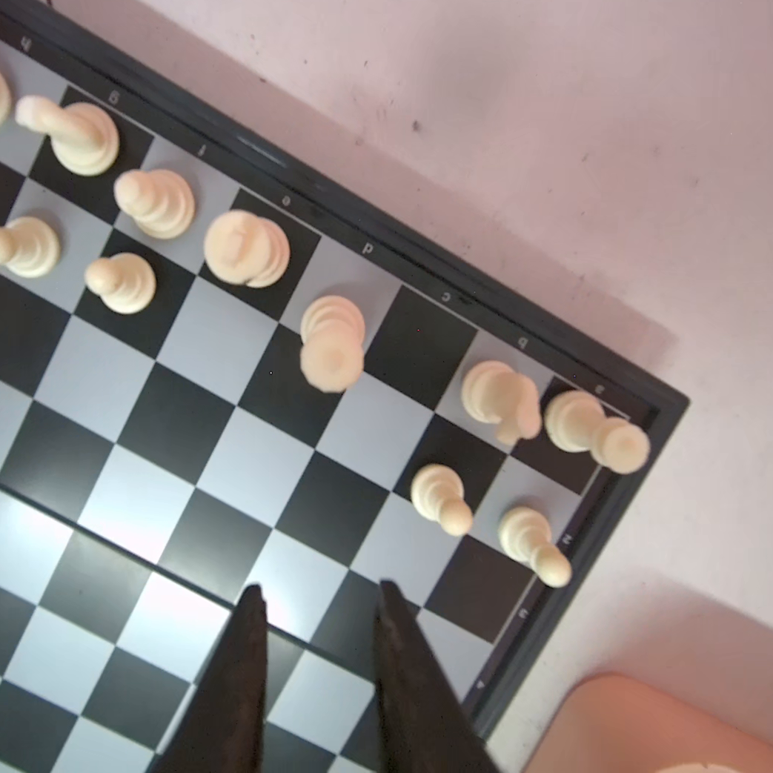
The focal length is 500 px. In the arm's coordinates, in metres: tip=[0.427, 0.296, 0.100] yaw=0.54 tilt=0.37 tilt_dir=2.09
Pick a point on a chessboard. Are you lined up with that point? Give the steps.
Chessboard: at (368, 249)
Where the gripper would land: (308, 479)
Offset right in the image ≈ 0.018 m
Offset up in the image ≈ 0.066 m
Image right, in the arm's axes = (cos(yaw), sin(yaw)) = (cos(0.54), sin(0.54)) = (0.858, 0.514)
Image up, in the arm's axes = (-sin(yaw), cos(yaw)) = (-0.514, 0.858)
Move = offset right × image right + offset up × image up = 0.018 × (0.858, 0.514) + 0.066 × (-0.514, 0.858) = (-0.018, 0.066) m
Goal = tip + move = (0.427, 0.296) + (-0.018, 0.066) = (0.409, 0.362) m
Distance to move = √((-0.018)² + 0.066²) = 0.068 m
Lined up (within 0.02 m)? 0.068 ≥ 0.02, so no
